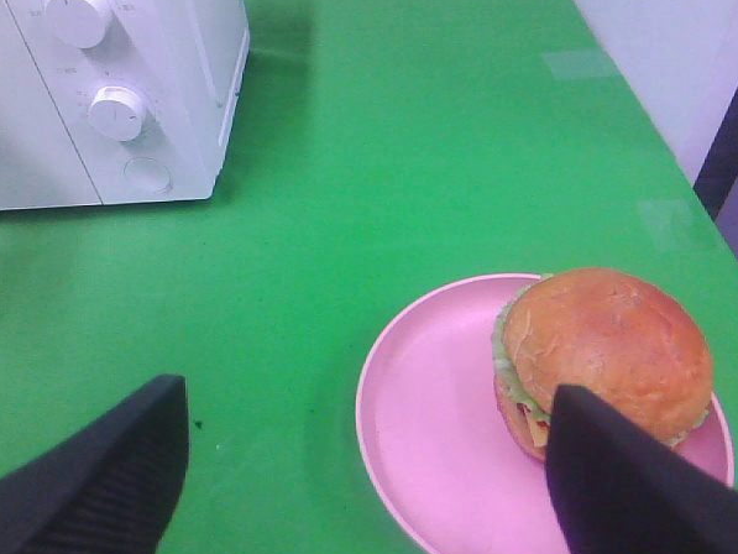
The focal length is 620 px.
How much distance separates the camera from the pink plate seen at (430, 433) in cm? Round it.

39 centimeters

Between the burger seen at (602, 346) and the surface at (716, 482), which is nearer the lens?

the surface at (716, 482)

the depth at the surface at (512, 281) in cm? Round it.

43 centimeters

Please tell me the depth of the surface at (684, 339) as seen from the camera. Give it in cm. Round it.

31 centimeters

